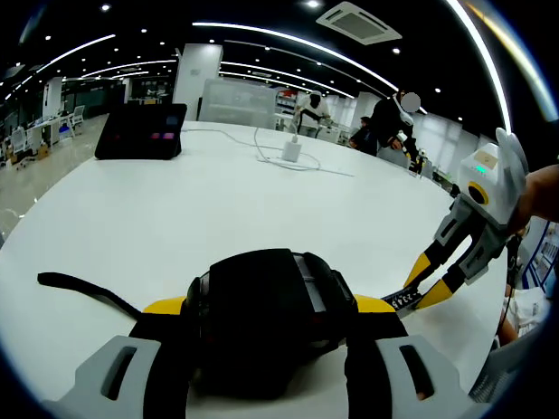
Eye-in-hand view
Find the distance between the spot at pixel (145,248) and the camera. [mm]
Somewhere near 158 millimetres.

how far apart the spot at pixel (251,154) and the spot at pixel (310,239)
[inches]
About 13.7 inches apart.

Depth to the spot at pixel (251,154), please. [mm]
508 millimetres or so.

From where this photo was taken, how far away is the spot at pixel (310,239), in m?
0.242 metres.

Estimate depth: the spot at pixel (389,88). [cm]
It's about 396.5 centimetres away.

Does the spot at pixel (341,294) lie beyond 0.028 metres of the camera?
yes

